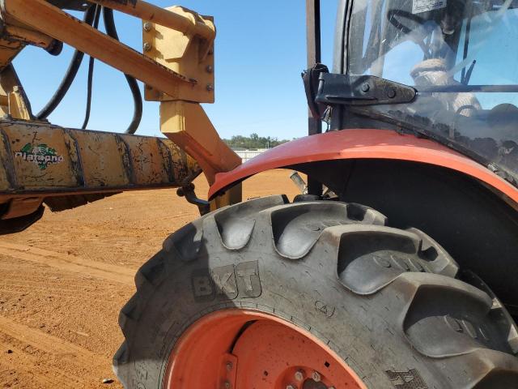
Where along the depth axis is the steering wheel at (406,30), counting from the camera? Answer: ~10.8ft
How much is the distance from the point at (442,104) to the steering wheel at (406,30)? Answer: ~1.3ft
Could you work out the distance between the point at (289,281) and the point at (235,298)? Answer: ~0.9ft
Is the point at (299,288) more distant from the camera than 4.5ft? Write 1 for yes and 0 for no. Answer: 1
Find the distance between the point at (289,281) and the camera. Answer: ~9.6ft
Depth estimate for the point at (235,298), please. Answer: ~10.0ft
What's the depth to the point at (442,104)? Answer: ~10.4ft
